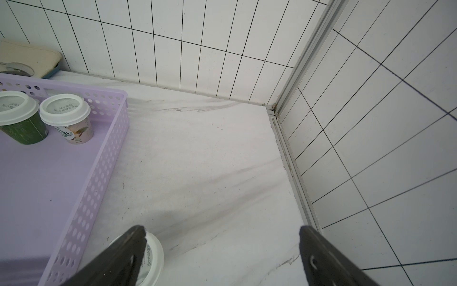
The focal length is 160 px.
<question>how far left right up down to get on the cup located at (153,257)</question>
<answer>left by 8.6 centimeters and down by 11.9 centimeters</answer>
<question>Estimate how much forward motion is left before the fingertips draw level with the cup located at (153,257).</question>
<answer>roughly 5.4 centimeters</answer>
